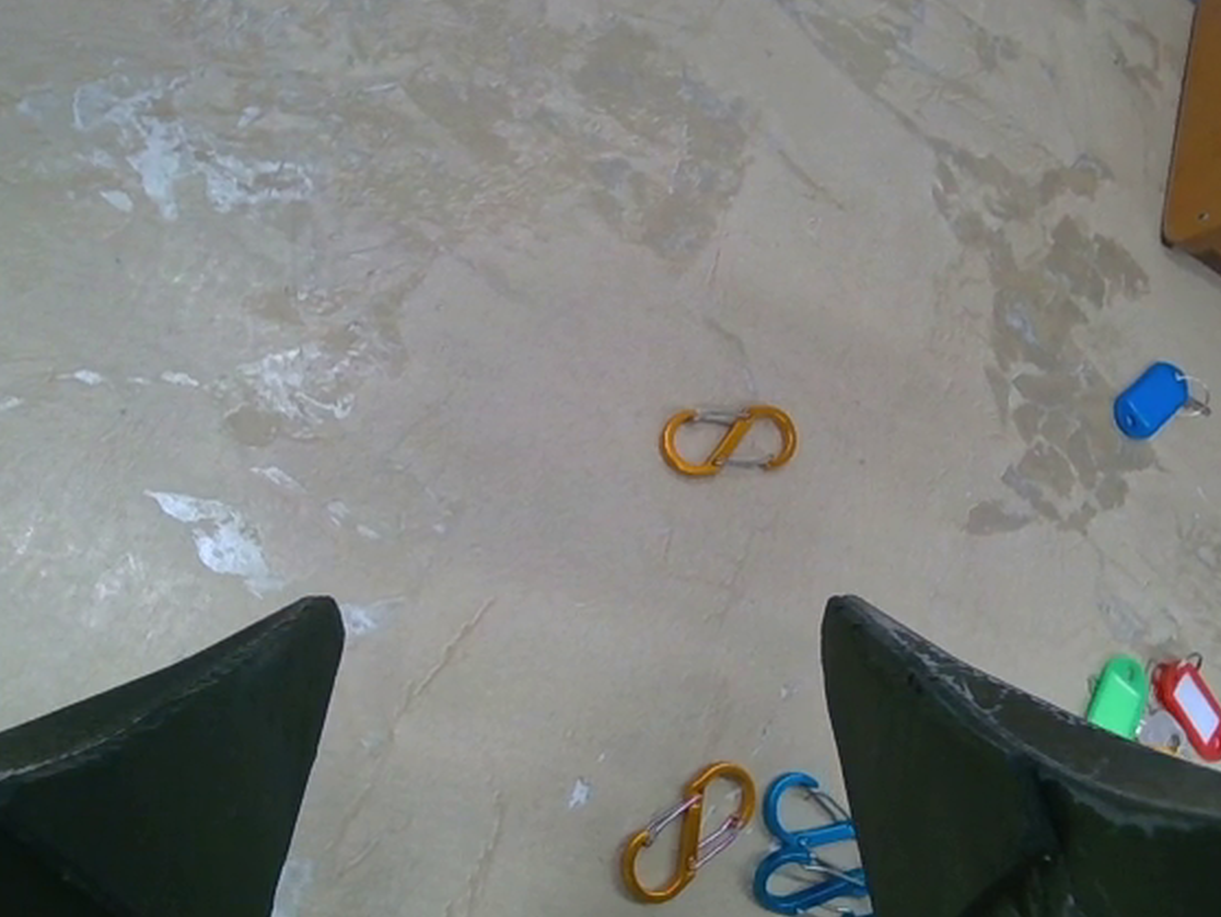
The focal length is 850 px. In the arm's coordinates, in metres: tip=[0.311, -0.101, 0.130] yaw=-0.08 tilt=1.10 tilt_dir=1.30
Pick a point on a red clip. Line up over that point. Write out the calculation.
Red clip: pixel (1180, 690)
Where the gripper would land: (453, 642)
Offset right in the image ≈ 0.300 m
Offset up in the image ≈ -0.016 m
Image right, in the arm's axes = (cos(yaw), sin(yaw)) = (cos(-0.08), sin(-0.08)) = (0.997, -0.080)
Image up, in the arm's axes = (-sin(yaw), cos(yaw)) = (0.080, 0.997)
Move = offset right · image right + offset up · image up = 0.300 · (0.997, -0.080) + (-0.016) · (0.080, 0.997) = (0.298, -0.040) m
New position = tip + move = (0.311, -0.101) + (0.298, -0.040) = (0.609, -0.141) m
Length of the move = √(0.298² + (-0.040)²) = 0.301 m
Already lined up (within 0.02 m)? 0.301 ≥ 0.02, so no
